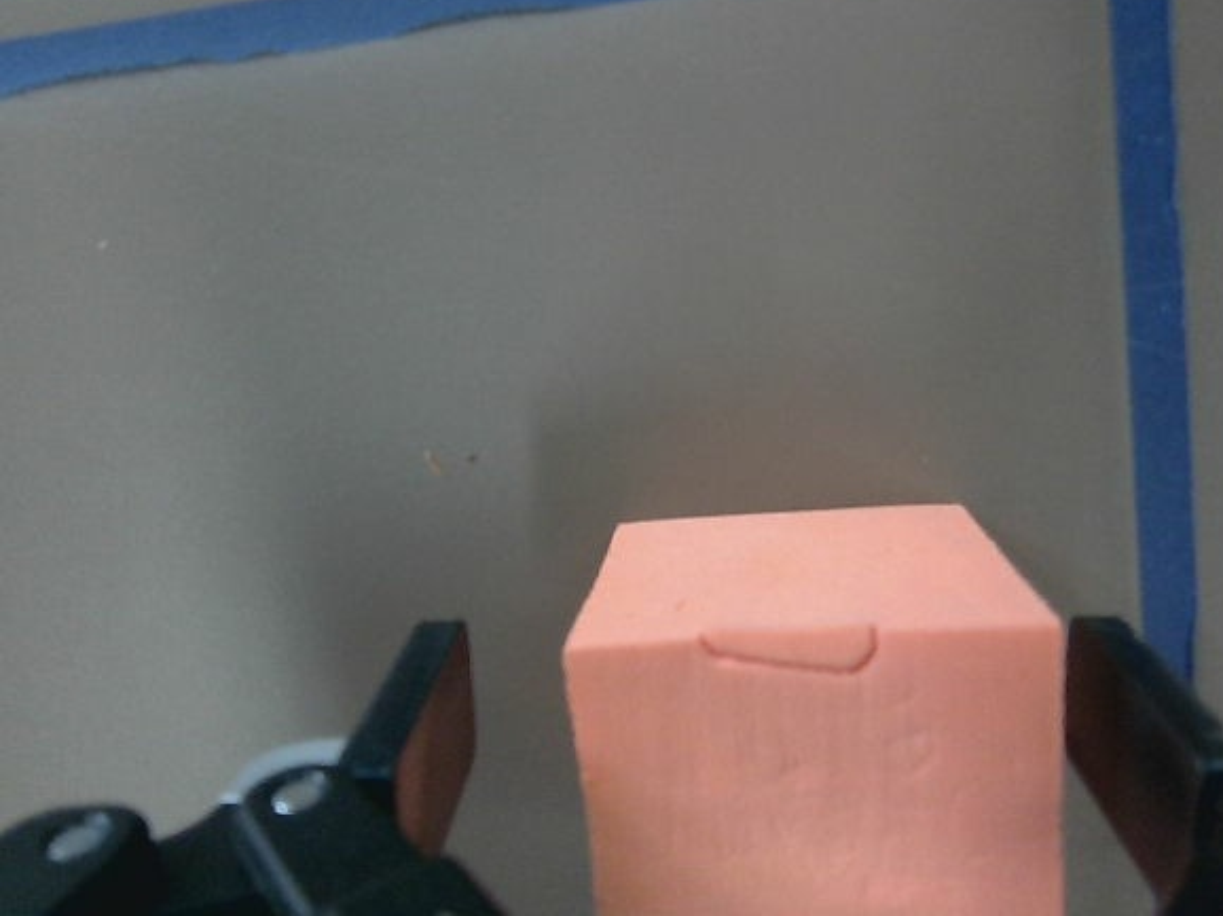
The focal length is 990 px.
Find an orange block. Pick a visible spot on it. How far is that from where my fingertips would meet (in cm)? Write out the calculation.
Where the fingertips would meet: at (766, 645), depth ≈ 15.9 cm
Orange block: at (815, 699), depth ≈ 11.6 cm
Ahead = object depth - fingertip depth = 11.6 - 15.9 = -4.3 cm
Right of the fingertips ≈ 0.3 cm
Down from the fingertips ≈ -0.4 cm
Total distance = √(ahead² + right² + down²) = √((-4.3)² + 0.3² + (-0.4)²) = 4.3 cm
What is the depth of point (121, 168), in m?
0.174
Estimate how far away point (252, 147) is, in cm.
17.2
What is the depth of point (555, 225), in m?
0.170
